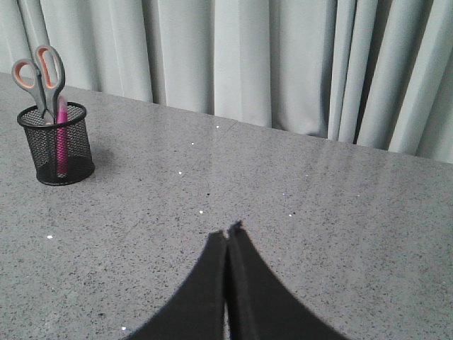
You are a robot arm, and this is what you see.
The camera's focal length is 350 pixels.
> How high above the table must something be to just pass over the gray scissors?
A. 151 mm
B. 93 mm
A
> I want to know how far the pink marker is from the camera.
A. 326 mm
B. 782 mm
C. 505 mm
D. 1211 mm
C
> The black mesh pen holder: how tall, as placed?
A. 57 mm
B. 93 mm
B
